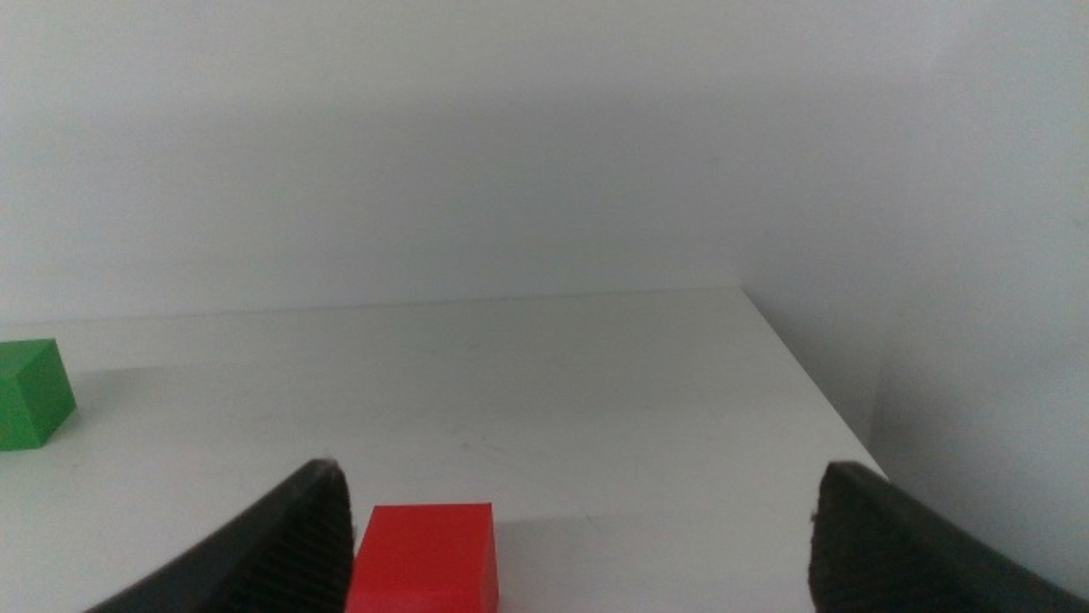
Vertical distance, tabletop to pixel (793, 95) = 16.3 cm
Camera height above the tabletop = 25.4 cm
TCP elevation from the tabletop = 17.8 cm
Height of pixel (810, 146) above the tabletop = 12.1 cm
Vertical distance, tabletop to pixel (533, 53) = 20.5 cm
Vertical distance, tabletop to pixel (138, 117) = 17.2 cm
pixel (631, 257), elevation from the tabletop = 3.3 cm
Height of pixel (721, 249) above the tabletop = 3.6 cm
